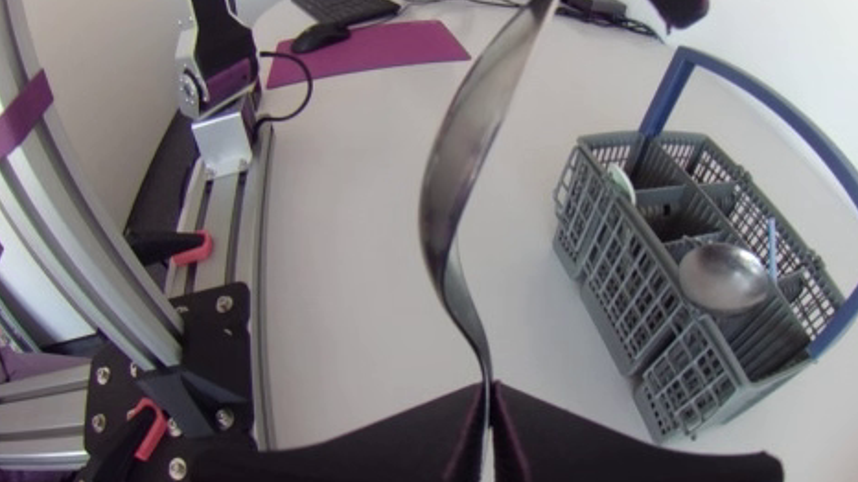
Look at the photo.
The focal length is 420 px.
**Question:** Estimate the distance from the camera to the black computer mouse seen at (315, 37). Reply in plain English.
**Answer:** From the lens, the black computer mouse seen at (315, 37) is about 62.8 cm away.

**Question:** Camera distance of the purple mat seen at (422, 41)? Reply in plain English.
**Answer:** The estimated depth of the purple mat seen at (422, 41) from the camera is 68.9 cm.

